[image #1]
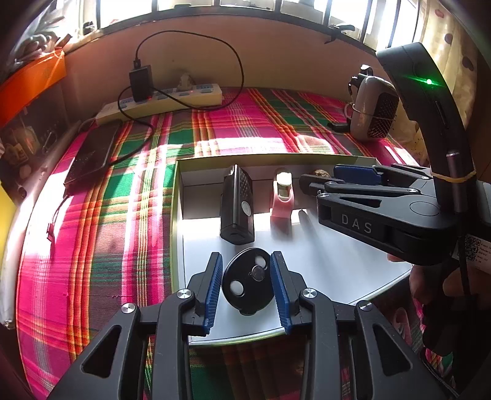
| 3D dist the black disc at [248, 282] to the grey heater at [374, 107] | 32.7 centimeters. |
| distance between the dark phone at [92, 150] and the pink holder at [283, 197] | 27.0 centimeters. |
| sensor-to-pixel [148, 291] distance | 12.2 centimeters. |
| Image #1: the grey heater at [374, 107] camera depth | 23.1 centimeters. |
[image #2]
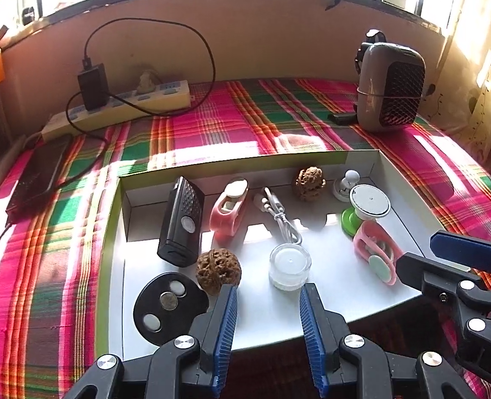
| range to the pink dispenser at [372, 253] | 17.1 centimeters. |
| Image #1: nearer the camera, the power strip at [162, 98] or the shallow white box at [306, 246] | The shallow white box. |
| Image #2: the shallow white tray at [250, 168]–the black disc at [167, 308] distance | 13.2 centimeters. |
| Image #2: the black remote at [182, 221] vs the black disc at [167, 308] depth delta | 4.5 centimeters. |
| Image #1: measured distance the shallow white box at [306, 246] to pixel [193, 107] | 28.6 centimeters. |
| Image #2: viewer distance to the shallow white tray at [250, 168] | 22.0 centimeters. |
